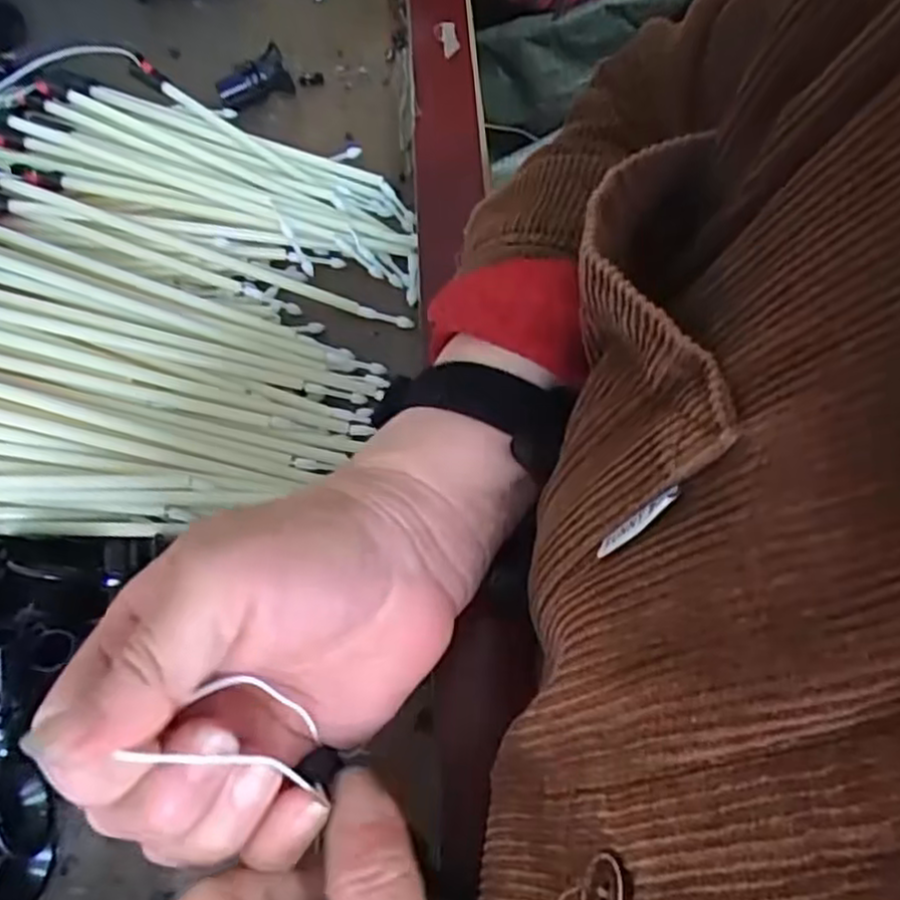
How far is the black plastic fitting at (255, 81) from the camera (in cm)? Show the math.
Edge pixels: (218, 96), (285, 66)
Actual size ~ 4.5 cm
Apparent size = sqrt((285 - 218)**2 + (96 - 66)**2) = 73 px
Focal length ~ 740 px
Depth = focal length * actual size / apparent size = 740 * 4.5 / 73 = 45.6 cm
